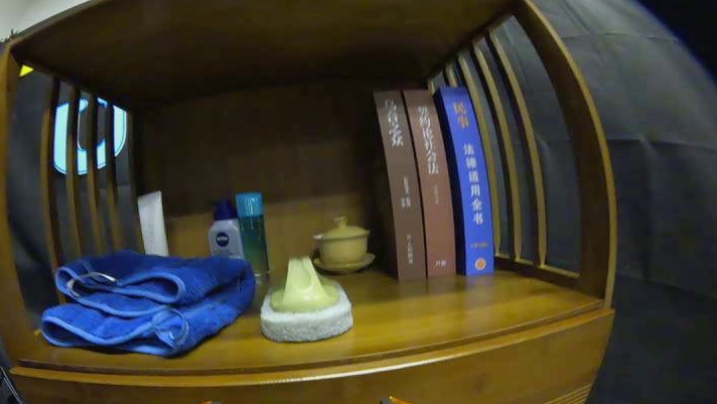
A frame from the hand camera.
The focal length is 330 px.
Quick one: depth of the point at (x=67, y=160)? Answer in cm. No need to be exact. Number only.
28
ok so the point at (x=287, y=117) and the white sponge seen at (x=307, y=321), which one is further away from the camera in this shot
point at (x=287, y=117)
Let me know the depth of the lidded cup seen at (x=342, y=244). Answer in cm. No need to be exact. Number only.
44
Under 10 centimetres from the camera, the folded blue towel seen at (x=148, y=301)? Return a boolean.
False
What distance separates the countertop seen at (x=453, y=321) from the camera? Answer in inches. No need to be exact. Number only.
9
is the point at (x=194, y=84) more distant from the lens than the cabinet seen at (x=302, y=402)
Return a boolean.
True
